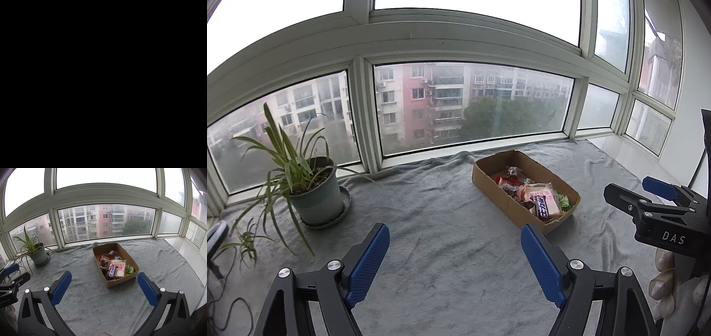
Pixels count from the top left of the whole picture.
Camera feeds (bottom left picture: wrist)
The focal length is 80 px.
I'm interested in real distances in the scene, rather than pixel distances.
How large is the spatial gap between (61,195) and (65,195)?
25 millimetres

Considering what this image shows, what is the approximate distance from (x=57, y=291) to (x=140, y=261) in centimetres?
47.7

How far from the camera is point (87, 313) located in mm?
229

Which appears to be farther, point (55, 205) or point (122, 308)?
point (55, 205)

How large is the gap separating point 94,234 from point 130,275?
0.42 meters

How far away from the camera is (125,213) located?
0.56 m

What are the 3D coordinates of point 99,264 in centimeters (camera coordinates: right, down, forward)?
(-2.4, 7.6, 42.3)

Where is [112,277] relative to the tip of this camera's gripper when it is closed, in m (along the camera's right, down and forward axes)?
(0.034, 0.075, 0.183)

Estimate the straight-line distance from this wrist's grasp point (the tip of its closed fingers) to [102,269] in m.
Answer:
0.22

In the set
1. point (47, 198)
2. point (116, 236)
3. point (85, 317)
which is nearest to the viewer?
point (85, 317)

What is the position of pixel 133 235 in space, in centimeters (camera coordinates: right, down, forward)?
(27.3, -13.1, 69.1)

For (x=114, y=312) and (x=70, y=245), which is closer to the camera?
(x=114, y=312)

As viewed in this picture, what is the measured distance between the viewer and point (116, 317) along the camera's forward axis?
0.21 metres

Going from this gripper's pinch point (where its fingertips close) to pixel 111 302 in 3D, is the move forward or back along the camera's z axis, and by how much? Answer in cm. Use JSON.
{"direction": "forward", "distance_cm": 14.1}

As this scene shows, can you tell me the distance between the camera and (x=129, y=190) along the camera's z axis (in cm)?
39.4

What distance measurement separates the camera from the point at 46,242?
548mm

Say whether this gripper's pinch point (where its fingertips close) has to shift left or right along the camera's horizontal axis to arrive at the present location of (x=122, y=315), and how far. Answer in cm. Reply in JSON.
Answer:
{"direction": "right", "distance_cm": 6.7}

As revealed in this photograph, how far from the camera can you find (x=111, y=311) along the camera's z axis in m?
0.24

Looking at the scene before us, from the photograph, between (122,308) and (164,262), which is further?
(164,262)

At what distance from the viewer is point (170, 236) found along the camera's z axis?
74.3 cm

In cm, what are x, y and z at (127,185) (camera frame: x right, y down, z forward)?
(17.3, -47.4, 42.1)

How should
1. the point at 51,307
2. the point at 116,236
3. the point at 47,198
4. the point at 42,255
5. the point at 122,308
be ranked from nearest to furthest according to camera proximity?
1. the point at 51,307
2. the point at 122,308
3. the point at 47,198
4. the point at 42,255
5. the point at 116,236

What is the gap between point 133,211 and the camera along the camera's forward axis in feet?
1.83

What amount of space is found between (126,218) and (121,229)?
0.352 feet

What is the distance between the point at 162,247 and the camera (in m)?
0.57

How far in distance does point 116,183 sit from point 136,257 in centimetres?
54.1

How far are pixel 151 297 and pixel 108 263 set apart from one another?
343 millimetres
